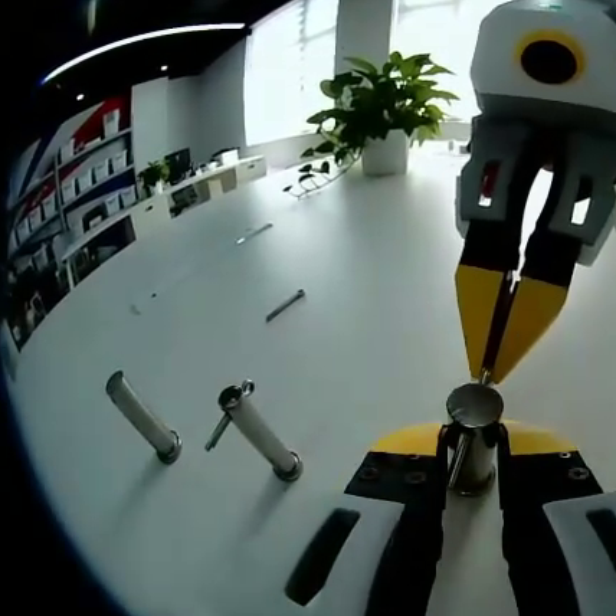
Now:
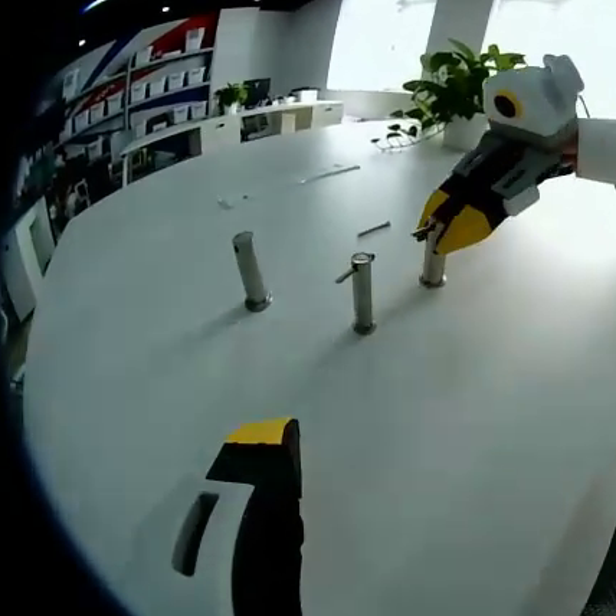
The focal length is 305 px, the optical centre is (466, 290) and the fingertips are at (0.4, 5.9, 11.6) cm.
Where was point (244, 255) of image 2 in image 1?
[124, 401]
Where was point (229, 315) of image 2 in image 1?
[142, 473]
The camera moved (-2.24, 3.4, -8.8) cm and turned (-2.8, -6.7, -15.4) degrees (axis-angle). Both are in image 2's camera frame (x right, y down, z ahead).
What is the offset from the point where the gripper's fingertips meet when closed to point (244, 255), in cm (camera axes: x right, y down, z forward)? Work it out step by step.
Same point in image 1: (124, 401)
Lens distortion: too large to triangulate
Depth by eye ≈ 18.6 cm
Right of the camera ≈ -16.9 cm
Down from the camera ≈ -2.7 cm
From the fingertips = (right, down, depth) - fingertips = (-16.9, -2.7, 18.6) - (0.4, 5.9, 11.6) = (-17.3, -8.6, 7.0) cm
Between the fingers? no
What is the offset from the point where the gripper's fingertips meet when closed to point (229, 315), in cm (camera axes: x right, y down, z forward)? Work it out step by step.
Same point in image 1: (142, 473)
Lens distortion: too large to triangulate
Depth by eye ≈ 20.0 cm
Right of the camera ≈ -20.1 cm
Down from the camera ≈ 2.1 cm
From the fingertips = (right, down, depth) - fingertips = (-20.1, 2.1, 20.0) - (0.4, 5.9, 11.6) = (-20.5, -3.8, 8.4) cm
Between the fingers? no
